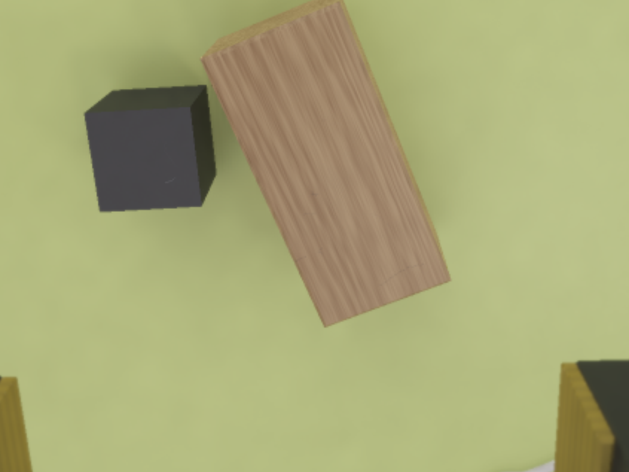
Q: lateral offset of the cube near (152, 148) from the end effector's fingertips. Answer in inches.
1.8 inches left.
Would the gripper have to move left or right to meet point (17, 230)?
Left.
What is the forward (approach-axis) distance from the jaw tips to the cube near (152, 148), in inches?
4.8 inches.
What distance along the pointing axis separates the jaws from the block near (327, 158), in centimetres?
11.5 centimetres.
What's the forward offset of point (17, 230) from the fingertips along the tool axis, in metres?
0.151 metres.
